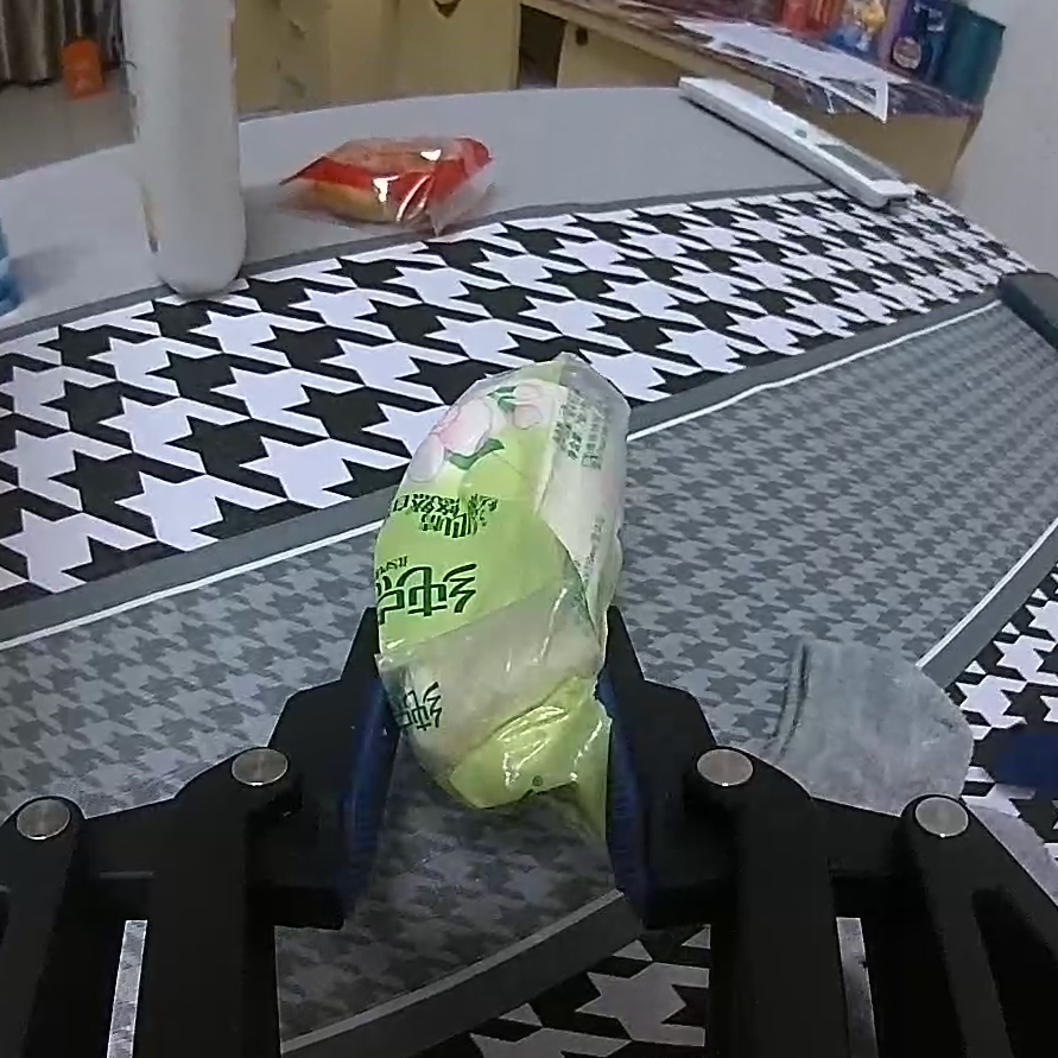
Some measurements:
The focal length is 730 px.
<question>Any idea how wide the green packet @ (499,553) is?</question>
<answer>36mm</answer>
